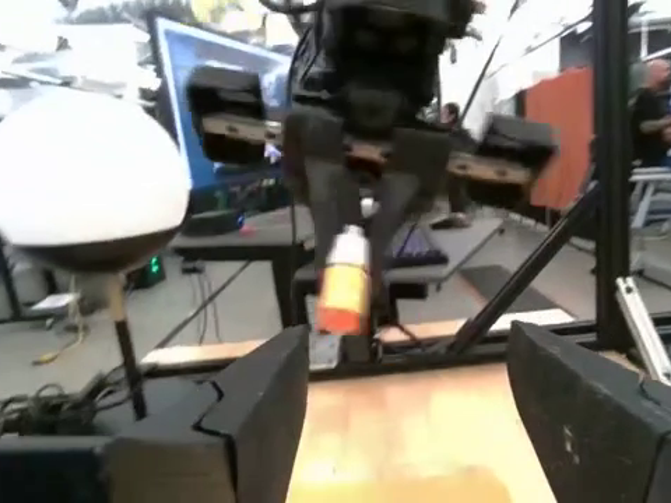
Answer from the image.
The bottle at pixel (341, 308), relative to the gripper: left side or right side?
Left, I think.
